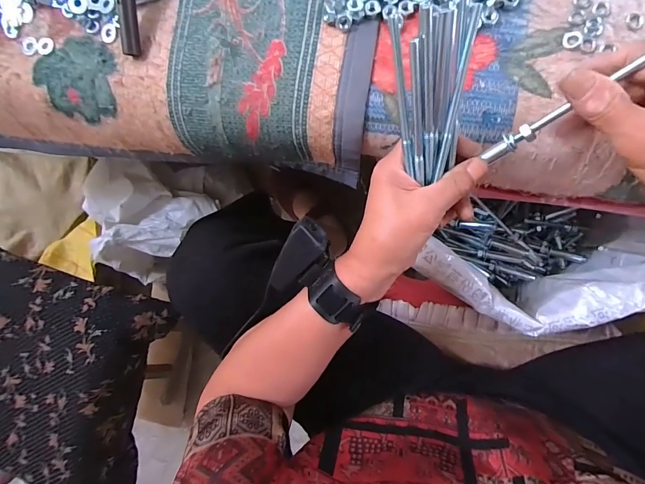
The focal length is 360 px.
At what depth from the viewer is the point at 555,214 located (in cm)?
50.7

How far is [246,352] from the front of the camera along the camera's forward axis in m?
0.347

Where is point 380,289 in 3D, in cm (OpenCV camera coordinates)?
(4.9, 3.9, 29.7)

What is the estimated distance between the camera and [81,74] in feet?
1.178

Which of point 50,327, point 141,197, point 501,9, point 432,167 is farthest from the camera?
point 141,197

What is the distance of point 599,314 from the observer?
36.4 cm

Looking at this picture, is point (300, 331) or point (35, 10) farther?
point (35, 10)

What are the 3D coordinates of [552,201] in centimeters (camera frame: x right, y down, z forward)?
(24.1, -4.3, 37.3)

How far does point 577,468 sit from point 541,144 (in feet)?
0.829

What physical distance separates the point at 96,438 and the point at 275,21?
0.659m

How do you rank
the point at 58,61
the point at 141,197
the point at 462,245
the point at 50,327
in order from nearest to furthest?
the point at 58,61, the point at 462,245, the point at 50,327, the point at 141,197

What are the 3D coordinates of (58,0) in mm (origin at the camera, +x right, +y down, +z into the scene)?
(-267, -245, 361)

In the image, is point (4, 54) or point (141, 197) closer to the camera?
point (4, 54)

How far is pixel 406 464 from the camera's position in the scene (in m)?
0.284

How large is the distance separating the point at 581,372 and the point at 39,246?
107.3 centimetres

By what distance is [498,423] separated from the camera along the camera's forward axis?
0.984 feet

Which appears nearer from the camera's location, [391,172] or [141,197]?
[391,172]

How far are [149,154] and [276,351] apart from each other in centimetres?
27.9

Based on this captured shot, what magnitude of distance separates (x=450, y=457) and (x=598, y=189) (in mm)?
267

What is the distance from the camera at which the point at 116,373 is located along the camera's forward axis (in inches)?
22.35

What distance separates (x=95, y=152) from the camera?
0.436 m

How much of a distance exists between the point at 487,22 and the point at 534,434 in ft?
1.134

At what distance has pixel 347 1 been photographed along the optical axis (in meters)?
0.314
